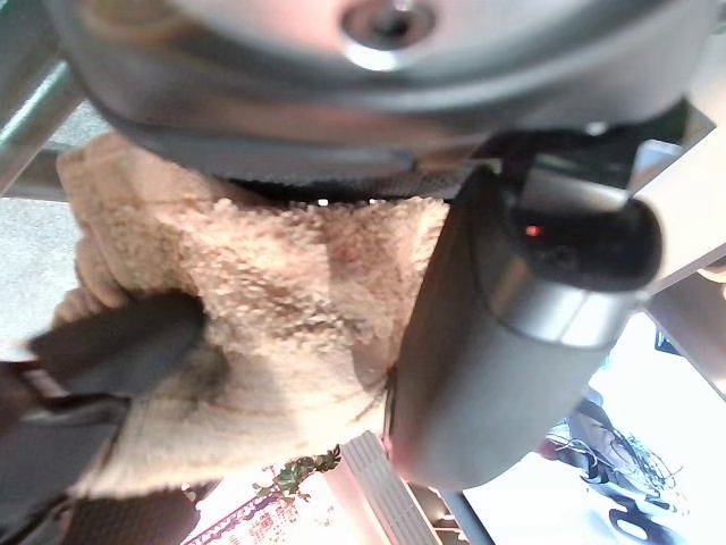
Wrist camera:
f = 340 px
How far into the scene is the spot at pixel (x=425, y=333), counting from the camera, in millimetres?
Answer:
74 millimetres
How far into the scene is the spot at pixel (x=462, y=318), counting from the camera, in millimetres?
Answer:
63 millimetres
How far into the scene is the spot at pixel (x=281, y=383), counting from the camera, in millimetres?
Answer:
100 millimetres
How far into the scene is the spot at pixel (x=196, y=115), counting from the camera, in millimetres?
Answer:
51 millimetres
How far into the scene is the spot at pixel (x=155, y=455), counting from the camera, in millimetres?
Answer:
101 millimetres
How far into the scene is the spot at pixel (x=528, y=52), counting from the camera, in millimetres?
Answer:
42 millimetres
